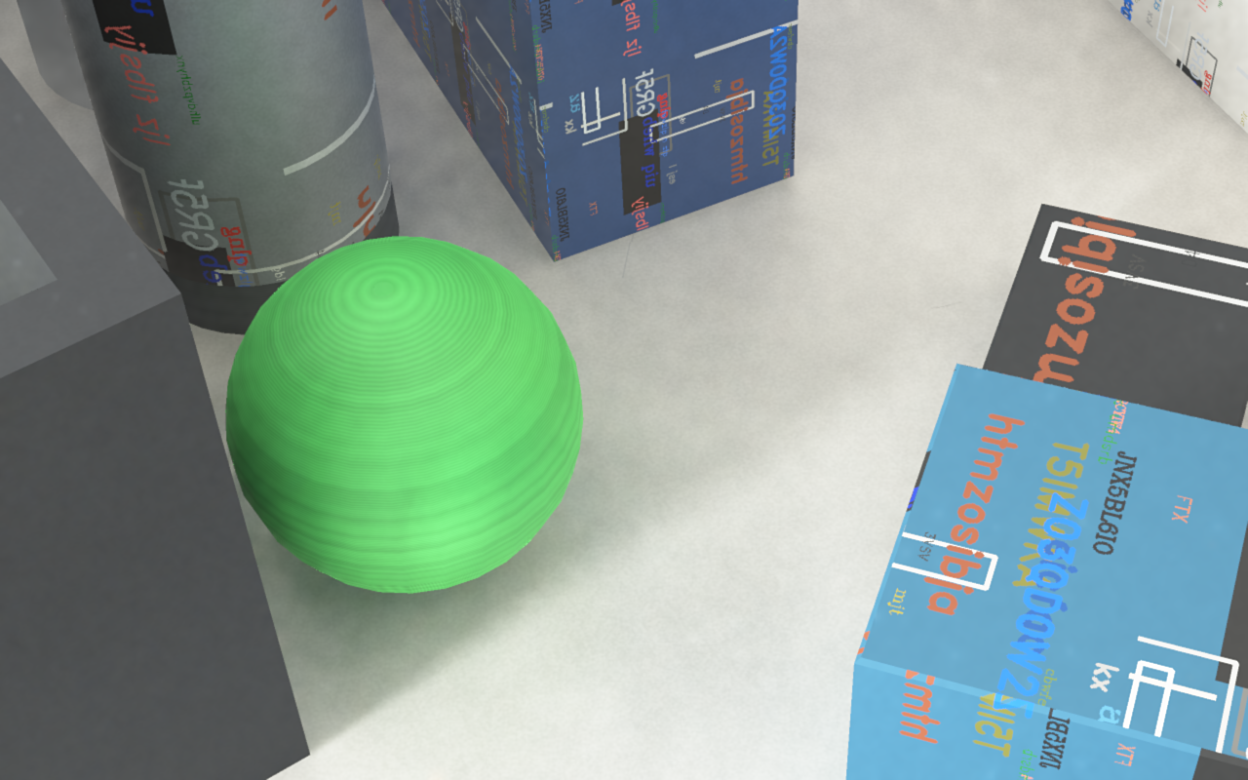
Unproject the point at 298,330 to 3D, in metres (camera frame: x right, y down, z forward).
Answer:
(-0.057, -0.011, 0.370)

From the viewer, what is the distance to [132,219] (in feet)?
1.468

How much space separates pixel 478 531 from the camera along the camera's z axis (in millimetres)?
373

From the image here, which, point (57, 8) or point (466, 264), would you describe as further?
point (57, 8)

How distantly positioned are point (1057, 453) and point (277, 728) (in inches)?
5.74

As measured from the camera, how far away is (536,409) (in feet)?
1.225

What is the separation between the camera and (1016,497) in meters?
0.324

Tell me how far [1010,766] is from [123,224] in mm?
153

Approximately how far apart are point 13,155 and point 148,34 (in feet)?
0.282

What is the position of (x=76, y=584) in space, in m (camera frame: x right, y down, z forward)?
(-0.083, 0.030, 0.320)

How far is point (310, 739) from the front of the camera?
38.7 centimetres

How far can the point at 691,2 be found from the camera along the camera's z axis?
43.3cm

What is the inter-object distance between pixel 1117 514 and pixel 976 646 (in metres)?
0.034

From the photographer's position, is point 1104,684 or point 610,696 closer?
point 1104,684

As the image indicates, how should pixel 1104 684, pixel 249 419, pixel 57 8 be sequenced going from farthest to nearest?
pixel 57 8, pixel 249 419, pixel 1104 684

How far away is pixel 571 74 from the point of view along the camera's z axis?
432 mm

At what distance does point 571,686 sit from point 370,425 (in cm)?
6.7

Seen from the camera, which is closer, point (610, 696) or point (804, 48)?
point (610, 696)

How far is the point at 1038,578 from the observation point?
314 mm

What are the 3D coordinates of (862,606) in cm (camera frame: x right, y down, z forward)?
(4.6, 4.2, 40.2)

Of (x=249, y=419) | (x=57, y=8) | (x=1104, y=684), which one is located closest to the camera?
(x=1104, y=684)

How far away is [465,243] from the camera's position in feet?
1.554

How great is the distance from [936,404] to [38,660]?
0.194 metres
